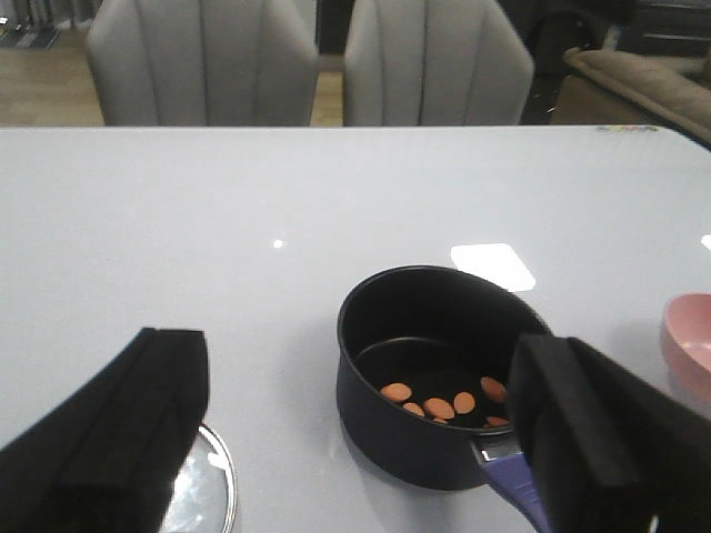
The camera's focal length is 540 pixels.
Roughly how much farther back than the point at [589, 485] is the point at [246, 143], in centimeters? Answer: 75.3
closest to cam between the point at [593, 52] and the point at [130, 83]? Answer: point at [130, 83]
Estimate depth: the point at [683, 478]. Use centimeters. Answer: 6.7
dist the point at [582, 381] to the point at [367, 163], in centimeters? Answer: 74.3
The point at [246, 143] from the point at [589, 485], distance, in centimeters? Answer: 79.9
